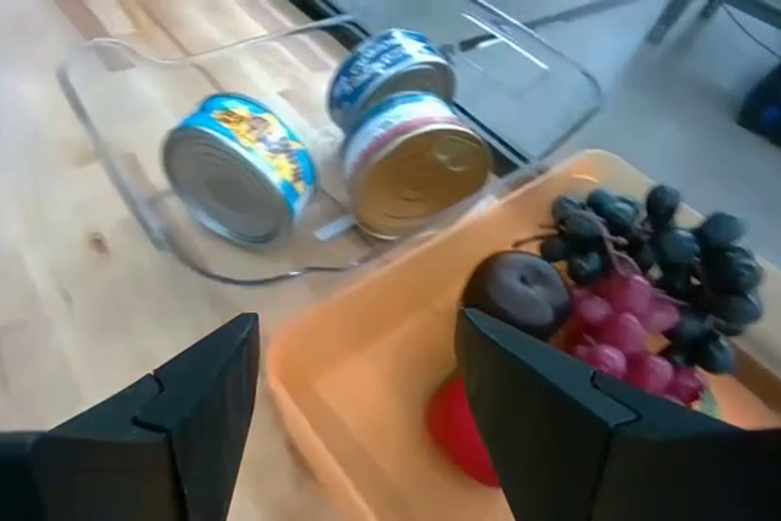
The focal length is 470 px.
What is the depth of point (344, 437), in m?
0.23
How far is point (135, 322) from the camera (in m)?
0.26
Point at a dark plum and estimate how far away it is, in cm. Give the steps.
Location: (517, 291)
Edges: (474, 271), (570, 311)
Size in the image = √((570 − 474)² + (311 − 271)²) = 104 px
Physical size ≈ 5.1 cm
Distance = focal length × physical size / size in the image = 470 × 5.1 / 104 = 23.0 cm
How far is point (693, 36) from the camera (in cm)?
249.6
